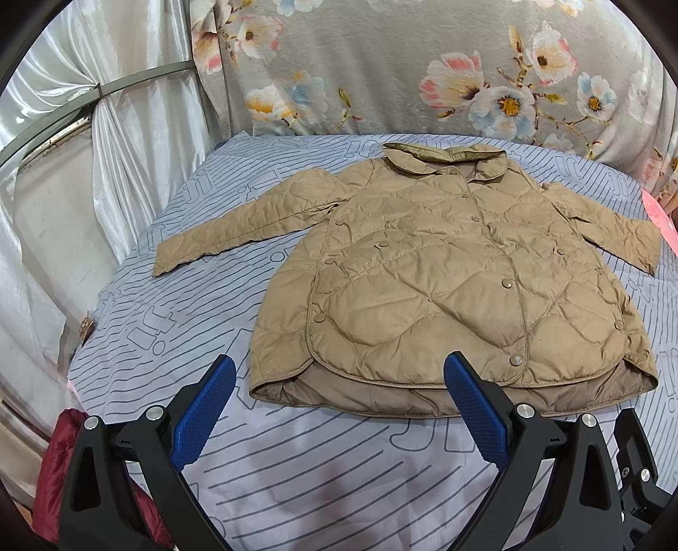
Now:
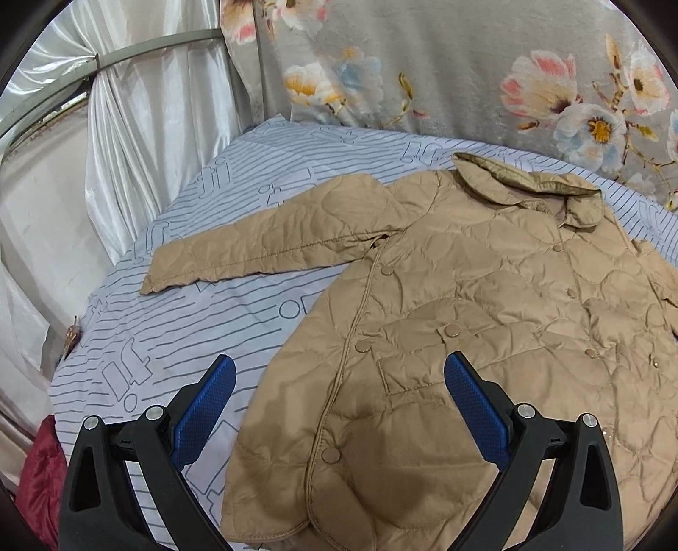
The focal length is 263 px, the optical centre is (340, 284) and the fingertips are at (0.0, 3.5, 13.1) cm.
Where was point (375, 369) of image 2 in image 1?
[339, 269]
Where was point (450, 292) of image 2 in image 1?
[382, 226]
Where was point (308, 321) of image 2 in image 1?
[291, 257]
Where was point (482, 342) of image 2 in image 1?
[402, 244]
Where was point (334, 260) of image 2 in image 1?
[303, 225]
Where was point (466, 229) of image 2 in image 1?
[393, 193]
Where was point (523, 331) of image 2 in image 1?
[431, 237]
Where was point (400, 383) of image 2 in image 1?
[354, 270]
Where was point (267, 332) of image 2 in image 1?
[264, 272]
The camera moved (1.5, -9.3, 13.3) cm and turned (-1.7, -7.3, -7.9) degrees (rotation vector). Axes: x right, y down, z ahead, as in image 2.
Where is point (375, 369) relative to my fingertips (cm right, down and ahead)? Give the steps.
Same point in image 1: (339, 269)
Lens distortion: small
With the camera's turn undone = (339, 269) rotated by (1.7, 7.3, 7.9) degrees = (375, 263)
Disparity in y = 263 - 369 = -106 px
Pixels from centre = 263 - 284 = -21 px
Depth = (focal length × move down - pixels from centre × move ahead) / disparity = (263 × (-9.3) - (-21) × 13.3) / (-106) = (-2445.9 - (-279.3)) / (-106) = -2166.6 / (-106) = 20.4 cm
Right of the camera ≈ 2.8 cm
Down from the camera ≈ 7.0 cm
From the fingertips = (right, down, depth) - fingertips = (2.8, 7.0, 20.4) - (0.0, 3.5, 13.1) = (2.8, 3.5, 7.3) cm
If I closed now, would that point be between the fingertips? no
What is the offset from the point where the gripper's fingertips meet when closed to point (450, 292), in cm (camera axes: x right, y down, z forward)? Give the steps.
Same point in image 1: (382, 226)
Lens distortion: small
With the camera's turn undone = (382, 226) rotated by (1.7, 7.3, 7.9) degrees = (426, 225)
Disparity in y = 225 - 292 = -67 px
Pixels from centre = 225 - 284 = -59 px
Depth = (focal length × move down - pixels from centre × move ahead) / disparity = (263 × (-9.3) - (-59) × 13.3) / (-67) = (-2445.9 - (-784.7)) / (-67) = -1661.2 / (-67) = 24.8 cm
Right of the camera ≈ 11.1 cm
Down from the camera ≈ 0.8 cm
From the fingertips = (right, down, depth) - fingertips = (11.1, 0.8, 24.8) - (0.0, 3.5, 13.1) = (11.1, -2.7, 11.7) cm
If I closed now, would that point be between the fingertips? no
